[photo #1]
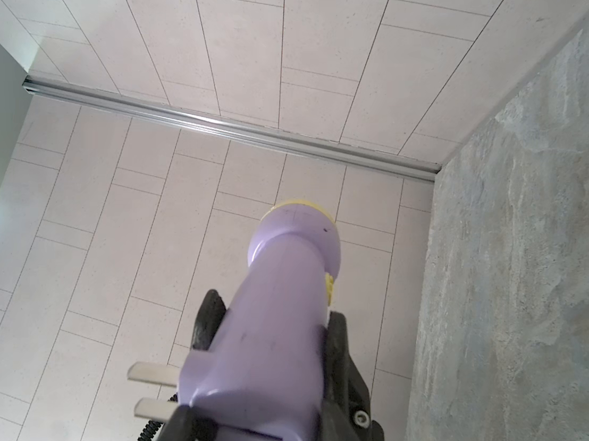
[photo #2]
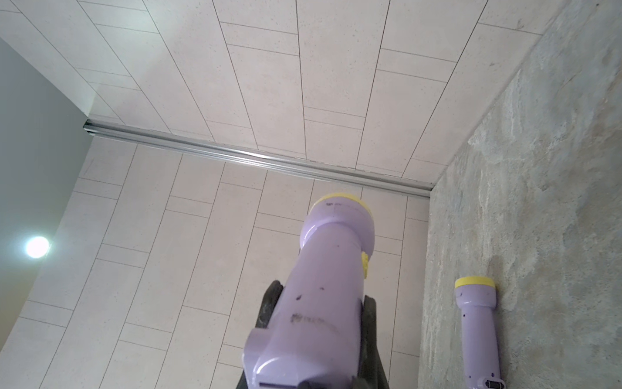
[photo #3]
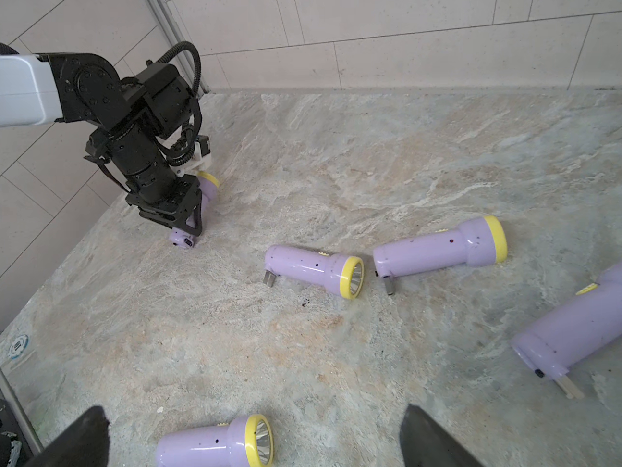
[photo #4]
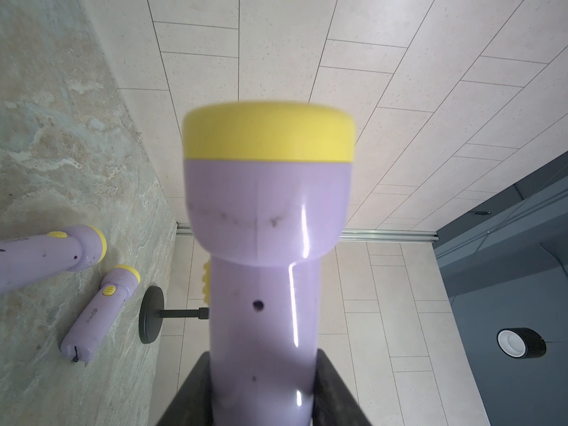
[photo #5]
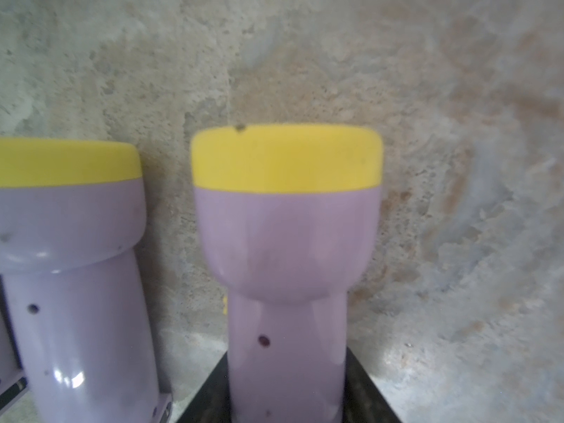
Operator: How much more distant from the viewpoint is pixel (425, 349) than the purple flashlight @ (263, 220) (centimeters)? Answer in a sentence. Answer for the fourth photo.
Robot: It's 71.6 centimeters farther away.
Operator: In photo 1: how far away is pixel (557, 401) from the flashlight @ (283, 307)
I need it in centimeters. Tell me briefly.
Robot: 32.9 centimeters
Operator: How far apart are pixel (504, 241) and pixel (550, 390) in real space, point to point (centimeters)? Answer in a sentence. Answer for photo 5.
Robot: It comes to 5.3 centimeters.
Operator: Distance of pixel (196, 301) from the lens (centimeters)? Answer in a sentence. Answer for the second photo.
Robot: I'd say 70.0 centimeters.
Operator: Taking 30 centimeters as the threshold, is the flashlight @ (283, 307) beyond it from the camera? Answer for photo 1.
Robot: No.
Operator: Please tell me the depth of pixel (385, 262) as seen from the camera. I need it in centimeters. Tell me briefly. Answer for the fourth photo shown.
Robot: 88.2 centimeters from the camera.
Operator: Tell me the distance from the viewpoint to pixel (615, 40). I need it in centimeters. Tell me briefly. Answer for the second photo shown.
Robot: 25.2 centimeters, roughly.
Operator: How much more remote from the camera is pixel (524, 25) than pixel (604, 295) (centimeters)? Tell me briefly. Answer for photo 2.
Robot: 18.6 centimeters farther.
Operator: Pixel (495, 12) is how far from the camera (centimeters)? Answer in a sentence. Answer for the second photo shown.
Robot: It's about 38.8 centimeters away.
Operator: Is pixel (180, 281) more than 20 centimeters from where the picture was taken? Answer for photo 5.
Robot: No.
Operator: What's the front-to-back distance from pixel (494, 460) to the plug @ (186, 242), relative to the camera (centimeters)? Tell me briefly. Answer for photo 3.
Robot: Around 20.8 centimeters, I think.
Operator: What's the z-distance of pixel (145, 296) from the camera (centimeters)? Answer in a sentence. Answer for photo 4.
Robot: It's roughly 46.2 centimeters from the lens.
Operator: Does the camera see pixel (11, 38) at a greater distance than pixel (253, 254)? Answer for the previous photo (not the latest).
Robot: Yes.
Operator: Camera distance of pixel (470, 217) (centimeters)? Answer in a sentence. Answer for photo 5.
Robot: It's 7.4 centimeters away.
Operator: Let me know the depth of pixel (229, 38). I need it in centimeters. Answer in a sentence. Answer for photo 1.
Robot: The camera is 56.6 centimeters from pixel (229, 38).
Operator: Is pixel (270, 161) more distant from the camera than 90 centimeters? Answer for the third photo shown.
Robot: No.
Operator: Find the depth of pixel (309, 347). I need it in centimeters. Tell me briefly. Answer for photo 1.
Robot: 11.5 centimeters, roughly.
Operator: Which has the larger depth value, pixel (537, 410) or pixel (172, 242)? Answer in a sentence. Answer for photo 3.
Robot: It's pixel (172, 242).
